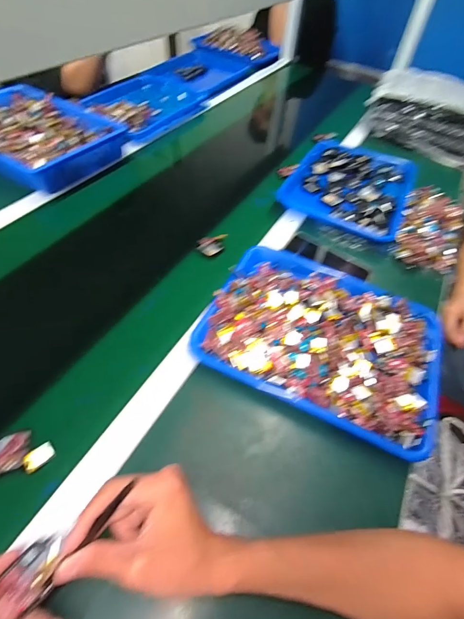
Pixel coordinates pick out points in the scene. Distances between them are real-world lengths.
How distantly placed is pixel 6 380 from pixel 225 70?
3.794ft

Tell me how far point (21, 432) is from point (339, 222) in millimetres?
589

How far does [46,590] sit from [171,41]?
2196 millimetres

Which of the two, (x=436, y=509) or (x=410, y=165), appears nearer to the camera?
(x=436, y=509)

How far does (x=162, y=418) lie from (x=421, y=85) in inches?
43.39

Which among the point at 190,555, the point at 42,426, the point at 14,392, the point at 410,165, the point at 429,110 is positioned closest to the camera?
the point at 190,555

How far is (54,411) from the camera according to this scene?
43.0 centimetres

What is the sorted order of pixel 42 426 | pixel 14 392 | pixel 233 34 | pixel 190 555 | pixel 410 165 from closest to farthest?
1. pixel 190 555
2. pixel 42 426
3. pixel 14 392
4. pixel 410 165
5. pixel 233 34

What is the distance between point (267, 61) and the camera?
122.6 centimetres

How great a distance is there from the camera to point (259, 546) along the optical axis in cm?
31.2

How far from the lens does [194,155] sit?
0.882 meters

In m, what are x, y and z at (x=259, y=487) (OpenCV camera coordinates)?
(0.034, 0.210, 0.416)

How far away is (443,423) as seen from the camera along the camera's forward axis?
0.701 meters

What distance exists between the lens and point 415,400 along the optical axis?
434mm

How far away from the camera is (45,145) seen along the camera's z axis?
727mm

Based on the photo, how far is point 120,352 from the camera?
18.68 inches

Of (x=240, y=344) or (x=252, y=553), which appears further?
(x=240, y=344)

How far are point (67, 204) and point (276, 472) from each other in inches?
26.17

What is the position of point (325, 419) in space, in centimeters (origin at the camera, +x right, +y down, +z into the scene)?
(11.6, 13.4, 42.0)

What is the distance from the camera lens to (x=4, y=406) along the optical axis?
53.2cm

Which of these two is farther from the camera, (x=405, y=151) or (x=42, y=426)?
(x=405, y=151)

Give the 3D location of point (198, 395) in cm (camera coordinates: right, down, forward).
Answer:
(-4.2, 11.1, 45.2)

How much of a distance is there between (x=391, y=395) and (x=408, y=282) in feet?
0.851
